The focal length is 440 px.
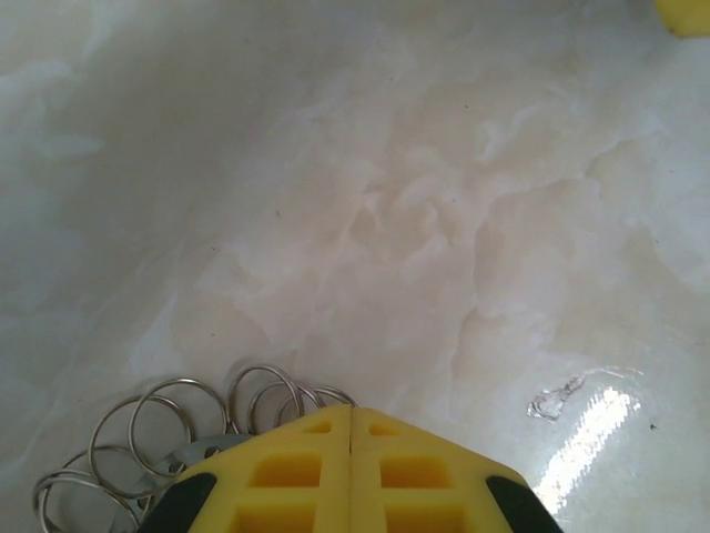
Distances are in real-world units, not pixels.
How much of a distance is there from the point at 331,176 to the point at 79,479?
101mm

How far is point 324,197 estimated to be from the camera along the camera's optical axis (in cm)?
12.2

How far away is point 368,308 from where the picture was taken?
0.382ft

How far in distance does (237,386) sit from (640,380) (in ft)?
0.34

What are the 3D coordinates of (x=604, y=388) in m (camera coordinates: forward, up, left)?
(0.113, -0.031, -0.067)

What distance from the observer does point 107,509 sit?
0.346ft

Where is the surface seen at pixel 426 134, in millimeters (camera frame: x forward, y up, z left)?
(127, 39, -23)

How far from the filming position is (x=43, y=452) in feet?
0.35

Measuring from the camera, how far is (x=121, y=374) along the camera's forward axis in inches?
4.40

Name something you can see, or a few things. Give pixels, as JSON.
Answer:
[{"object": "little rings", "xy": [166, 416]}]

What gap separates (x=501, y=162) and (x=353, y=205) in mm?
45

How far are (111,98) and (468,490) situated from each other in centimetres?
13.6

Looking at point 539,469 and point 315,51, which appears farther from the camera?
point 315,51

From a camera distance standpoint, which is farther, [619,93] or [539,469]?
[619,93]

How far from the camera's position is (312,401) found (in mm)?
111

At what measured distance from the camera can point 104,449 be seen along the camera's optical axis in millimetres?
108

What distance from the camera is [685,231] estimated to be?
12.2 cm
